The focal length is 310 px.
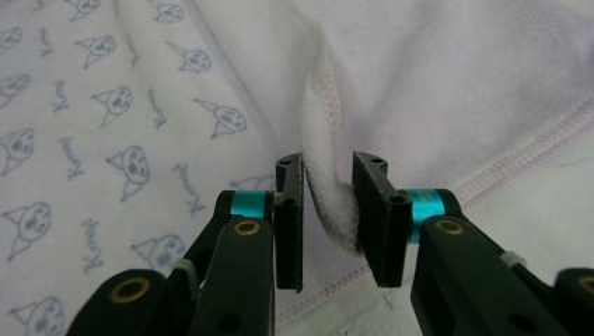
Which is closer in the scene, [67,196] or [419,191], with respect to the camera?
[419,191]

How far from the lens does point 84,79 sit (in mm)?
195

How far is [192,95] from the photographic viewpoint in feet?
0.58

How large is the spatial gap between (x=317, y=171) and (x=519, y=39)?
0.468 ft

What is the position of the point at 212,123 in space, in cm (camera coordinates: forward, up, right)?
(16.7, 2.4, -4.6)

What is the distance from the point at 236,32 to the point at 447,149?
0.472 ft

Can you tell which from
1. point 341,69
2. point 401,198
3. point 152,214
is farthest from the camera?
point 341,69

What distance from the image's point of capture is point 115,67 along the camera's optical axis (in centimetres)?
19.6

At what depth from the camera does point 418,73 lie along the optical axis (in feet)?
0.54

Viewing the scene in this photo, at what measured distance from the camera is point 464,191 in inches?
5.04

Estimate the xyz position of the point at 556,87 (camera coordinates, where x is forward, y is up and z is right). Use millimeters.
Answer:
(151, 40, 130)

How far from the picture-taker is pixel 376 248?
0.09 metres

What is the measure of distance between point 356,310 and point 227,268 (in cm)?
8.3

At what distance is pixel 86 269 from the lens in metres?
0.14

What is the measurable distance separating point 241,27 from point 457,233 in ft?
0.59

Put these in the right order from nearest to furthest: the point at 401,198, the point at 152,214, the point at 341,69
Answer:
the point at 401,198, the point at 152,214, the point at 341,69

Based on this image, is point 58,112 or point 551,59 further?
point 58,112

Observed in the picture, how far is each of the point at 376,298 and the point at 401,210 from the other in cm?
6.1

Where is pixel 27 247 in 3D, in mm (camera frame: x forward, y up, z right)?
(151, -40, -134)

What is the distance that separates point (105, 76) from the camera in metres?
0.19

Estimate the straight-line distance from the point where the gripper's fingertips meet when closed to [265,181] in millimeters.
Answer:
40

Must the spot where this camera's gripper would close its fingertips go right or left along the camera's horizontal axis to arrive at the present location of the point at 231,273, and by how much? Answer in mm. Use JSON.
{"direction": "left", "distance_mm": 21}

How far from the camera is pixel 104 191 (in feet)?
0.52

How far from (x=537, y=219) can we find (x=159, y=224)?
17.0 cm

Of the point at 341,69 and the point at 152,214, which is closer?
the point at 152,214

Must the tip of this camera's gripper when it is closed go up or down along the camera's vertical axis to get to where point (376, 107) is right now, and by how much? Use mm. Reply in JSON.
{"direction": "up", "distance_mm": 38}

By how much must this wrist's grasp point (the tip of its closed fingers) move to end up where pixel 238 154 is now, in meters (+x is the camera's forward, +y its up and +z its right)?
(0.045, 0.013, -0.038)
